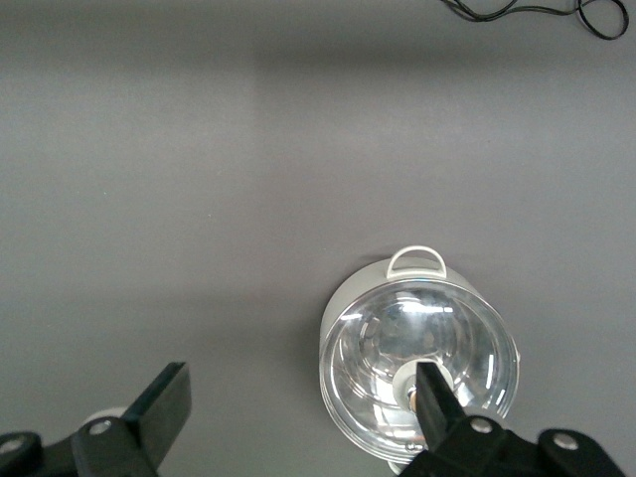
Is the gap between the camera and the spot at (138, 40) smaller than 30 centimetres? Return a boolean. False
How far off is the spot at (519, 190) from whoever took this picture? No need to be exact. 56 centimetres
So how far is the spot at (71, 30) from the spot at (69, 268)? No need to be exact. 35 centimetres
